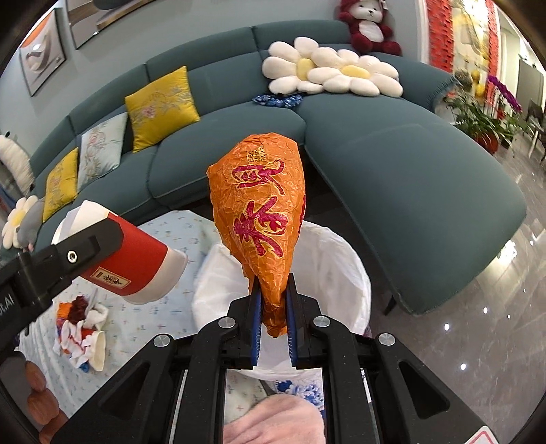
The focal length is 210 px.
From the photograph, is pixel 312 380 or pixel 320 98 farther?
pixel 320 98

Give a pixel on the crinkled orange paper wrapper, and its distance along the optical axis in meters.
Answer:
(261,208), 0.117 meters

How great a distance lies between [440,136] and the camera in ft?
1.748

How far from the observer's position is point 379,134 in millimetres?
576

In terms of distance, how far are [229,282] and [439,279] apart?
42.9cm

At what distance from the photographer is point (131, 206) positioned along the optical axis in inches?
30.12

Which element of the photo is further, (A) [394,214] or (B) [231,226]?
(A) [394,214]

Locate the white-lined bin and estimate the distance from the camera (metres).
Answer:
[345,260], 0.301 metres

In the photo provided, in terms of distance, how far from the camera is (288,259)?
4.42 inches

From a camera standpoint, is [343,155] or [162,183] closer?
[343,155]

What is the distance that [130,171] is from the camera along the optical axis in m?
0.812

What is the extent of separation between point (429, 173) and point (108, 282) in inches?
25.59

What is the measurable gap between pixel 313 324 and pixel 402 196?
0.468m

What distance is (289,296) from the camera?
3.90 inches

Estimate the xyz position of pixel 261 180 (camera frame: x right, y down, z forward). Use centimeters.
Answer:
(-0.8, -3.0, 12.6)

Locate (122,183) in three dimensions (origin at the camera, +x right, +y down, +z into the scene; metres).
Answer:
(-0.697, -0.212, 0.773)

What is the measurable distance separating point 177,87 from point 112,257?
118.2cm

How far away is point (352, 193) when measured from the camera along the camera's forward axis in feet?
1.780

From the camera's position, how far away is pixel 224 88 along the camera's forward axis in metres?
1.002
